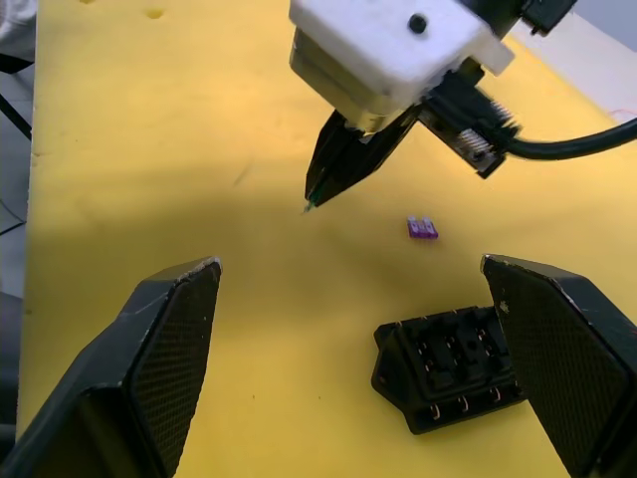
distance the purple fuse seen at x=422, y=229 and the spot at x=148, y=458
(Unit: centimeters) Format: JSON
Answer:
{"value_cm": 21.1}
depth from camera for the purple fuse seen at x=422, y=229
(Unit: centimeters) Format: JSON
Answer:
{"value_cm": 24.8}
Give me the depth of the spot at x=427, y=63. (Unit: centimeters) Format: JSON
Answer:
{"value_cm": 11.1}
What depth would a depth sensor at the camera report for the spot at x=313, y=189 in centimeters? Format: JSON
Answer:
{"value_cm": 21.2}
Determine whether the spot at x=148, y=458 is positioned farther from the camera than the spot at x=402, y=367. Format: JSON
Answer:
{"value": false}
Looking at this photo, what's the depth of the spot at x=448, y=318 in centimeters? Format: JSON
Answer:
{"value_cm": 17.9}
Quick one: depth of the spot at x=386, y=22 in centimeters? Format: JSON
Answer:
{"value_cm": 11.1}
